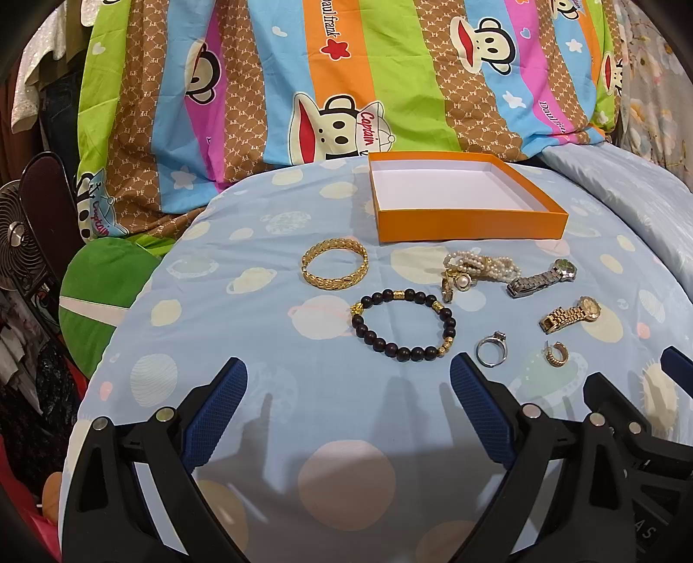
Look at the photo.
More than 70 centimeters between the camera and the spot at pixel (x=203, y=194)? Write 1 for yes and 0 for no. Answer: 0
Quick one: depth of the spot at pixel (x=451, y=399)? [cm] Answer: 12.8 centimeters
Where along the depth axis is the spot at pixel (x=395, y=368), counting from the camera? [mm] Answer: 149 millimeters
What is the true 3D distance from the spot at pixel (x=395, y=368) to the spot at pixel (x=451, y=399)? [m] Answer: 0.038 meters
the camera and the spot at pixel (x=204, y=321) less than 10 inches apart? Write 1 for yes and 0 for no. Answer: 1
